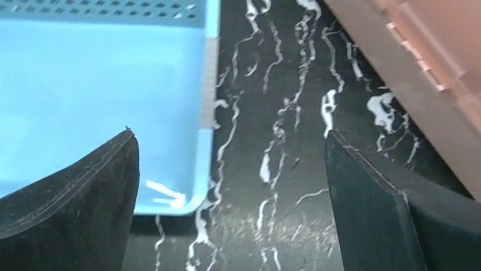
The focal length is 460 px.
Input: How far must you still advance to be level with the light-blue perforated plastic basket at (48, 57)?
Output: 23.3 centimeters
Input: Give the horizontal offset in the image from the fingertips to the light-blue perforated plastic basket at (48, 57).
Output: left: 18.3 centimeters
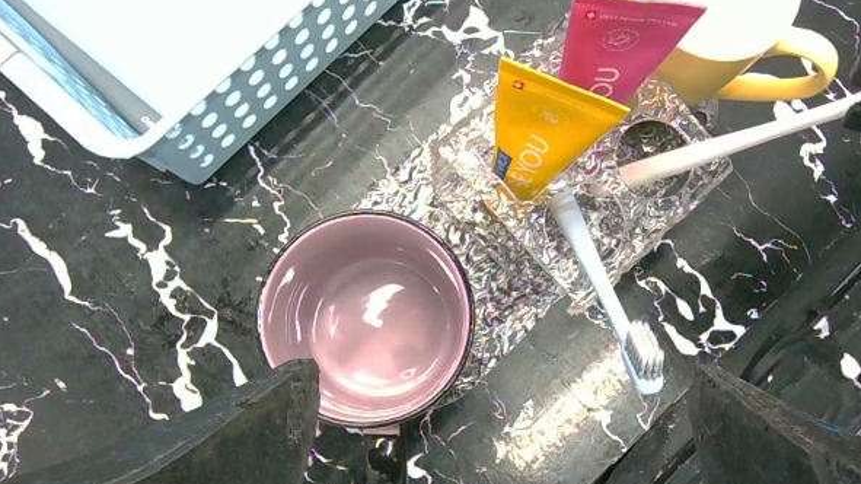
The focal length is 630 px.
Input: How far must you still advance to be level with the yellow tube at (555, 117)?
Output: 11.4 centimeters
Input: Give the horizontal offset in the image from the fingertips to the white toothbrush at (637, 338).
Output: right: 4.4 centimeters
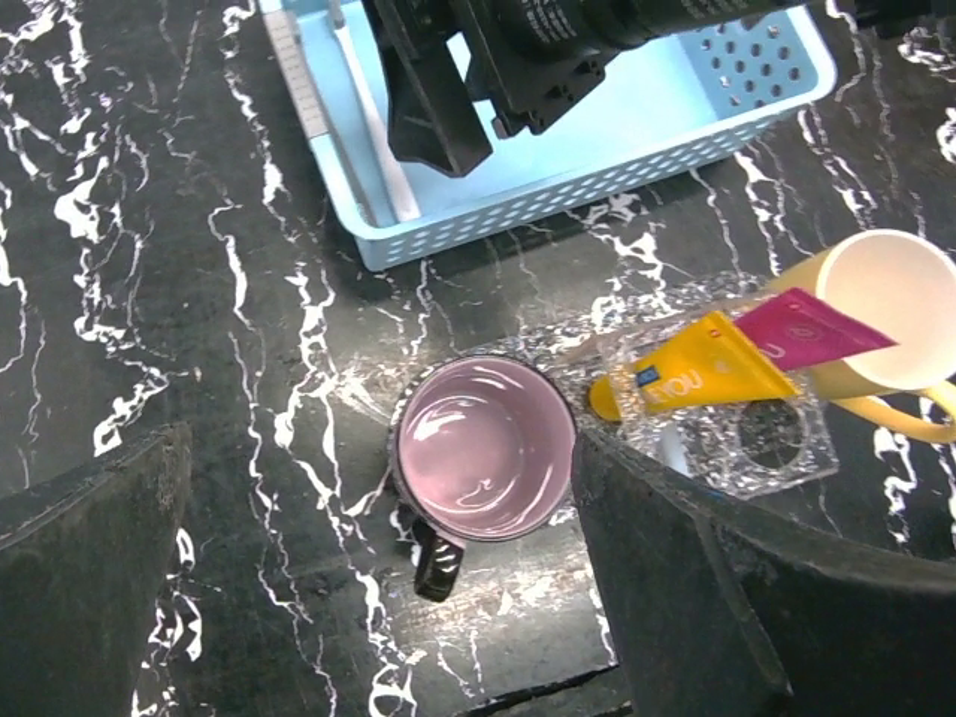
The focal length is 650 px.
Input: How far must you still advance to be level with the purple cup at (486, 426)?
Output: 13.0 centimeters
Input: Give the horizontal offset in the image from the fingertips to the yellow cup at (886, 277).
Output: right: 25.4 centimeters
